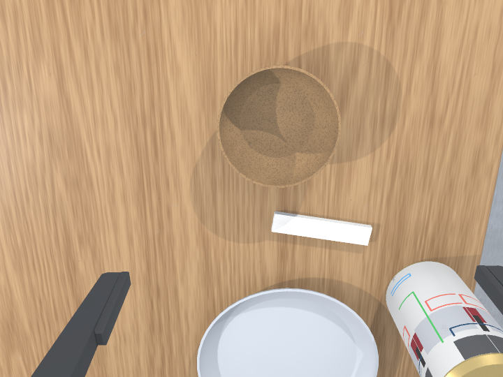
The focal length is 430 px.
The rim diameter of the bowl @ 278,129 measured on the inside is 83mm.
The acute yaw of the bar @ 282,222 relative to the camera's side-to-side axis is 9 deg.
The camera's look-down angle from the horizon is 70 deg.
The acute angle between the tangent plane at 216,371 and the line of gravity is 67 deg.
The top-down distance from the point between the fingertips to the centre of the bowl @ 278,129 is 4mm.
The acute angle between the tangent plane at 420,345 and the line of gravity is 0 deg.
